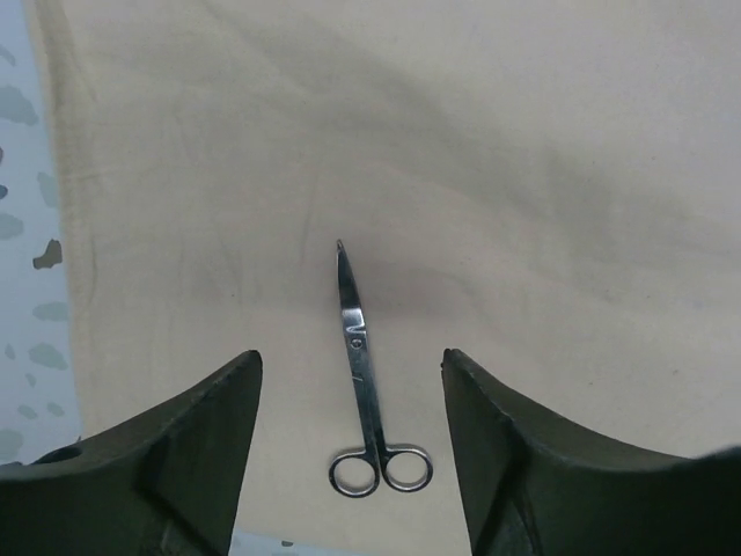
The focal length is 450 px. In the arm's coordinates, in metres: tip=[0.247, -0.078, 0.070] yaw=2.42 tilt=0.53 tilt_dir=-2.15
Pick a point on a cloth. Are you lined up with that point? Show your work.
Cloth: pixel (521, 167)
Spot straight below the gripper: (368, 295)
Error right in the image ≈ 0.062 m
Error up in the image ≈ 0.057 m
Image right, in the arm's axes = (cos(yaw), sin(yaw)) = (cos(2.42), sin(2.42)) = (-0.751, 0.661)
Image up, in the arm's axes = (-sin(yaw), cos(yaw)) = (-0.661, -0.751)
Move = error right × image right + error up × image up = 0.062 × (-0.751, 0.661) + 0.057 × (-0.661, -0.751) = (-0.084, -0.002) m
Target = tip + move = (0.247, -0.078) + (-0.084, -0.002) = (0.163, -0.080) m
Distance to move = √((-0.084)² + (-0.002)²) = 0.084 m
Lined up (within 0.02 m)? 0.084 ≥ 0.02, so no
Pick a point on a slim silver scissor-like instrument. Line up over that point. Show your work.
Slim silver scissor-like instrument: pixel (376, 454)
Spot straight below the gripper: (368, 295)
Error right in the image ≈ 0.004 m
Error up in the image ≈ -0.087 m
Image right, in the arm's axes = (cos(yaw), sin(yaw)) = (cos(2.42), sin(2.42)) = (-0.751, 0.661)
Image up, in the arm's axes = (-sin(yaw), cos(yaw)) = (-0.661, -0.751)
Move = error right × image right + error up × image up = 0.004 × (-0.751, 0.661) + (-0.087) × (-0.661, -0.751) = (0.055, 0.068) m
Target = tip + move = (0.247, -0.078) + (0.055, 0.068) = (0.302, -0.010) m
Distance to move = √(0.055² + 0.068²) = 0.087 m
Lined up already (within 0.02 m)? 0.087 ≥ 0.02, so no
